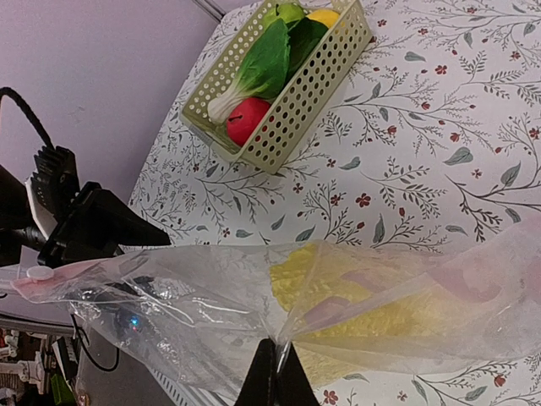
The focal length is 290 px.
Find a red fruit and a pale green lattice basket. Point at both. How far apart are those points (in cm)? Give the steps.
Red fruit: pixel (247, 116), depth ≈ 37.1 cm
Pale green lattice basket: pixel (299, 103), depth ≈ 35.6 cm
Gap in the image plane ≈ 7.0 cm
Depth gap = 37.1 − 35.6 = 1.5 cm
Straight-line distance = √(gap in the image plane² + depth gap²) = √(7.0² + 1.5²) = 7.2 cm
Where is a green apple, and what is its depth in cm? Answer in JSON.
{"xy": [290, 12], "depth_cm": 40.6}
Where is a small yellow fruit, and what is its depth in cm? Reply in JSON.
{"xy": [325, 16], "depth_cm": 36.6}
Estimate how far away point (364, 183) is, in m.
0.323
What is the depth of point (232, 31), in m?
0.632
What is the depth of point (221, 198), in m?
0.460
